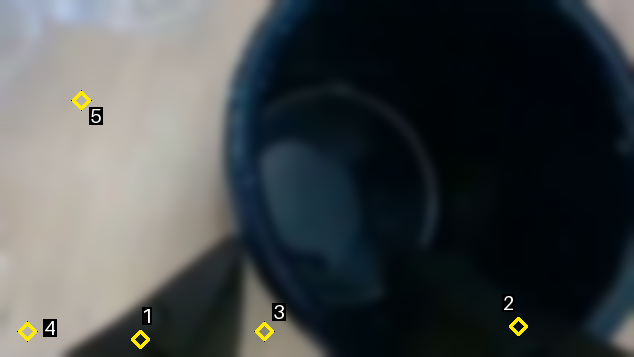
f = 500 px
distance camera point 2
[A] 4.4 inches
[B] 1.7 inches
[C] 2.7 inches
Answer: [C]
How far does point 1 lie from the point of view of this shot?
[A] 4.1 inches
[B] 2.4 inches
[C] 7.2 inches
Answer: [B]
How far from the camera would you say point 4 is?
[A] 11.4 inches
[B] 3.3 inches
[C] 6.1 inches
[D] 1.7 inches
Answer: [C]
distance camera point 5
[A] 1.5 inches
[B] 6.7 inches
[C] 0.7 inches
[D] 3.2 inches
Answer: [B]
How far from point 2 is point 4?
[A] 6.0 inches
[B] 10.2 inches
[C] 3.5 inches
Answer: [A]
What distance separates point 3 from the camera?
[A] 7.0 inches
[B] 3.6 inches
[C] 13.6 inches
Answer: [A]
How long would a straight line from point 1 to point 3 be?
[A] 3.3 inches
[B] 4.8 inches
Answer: [B]
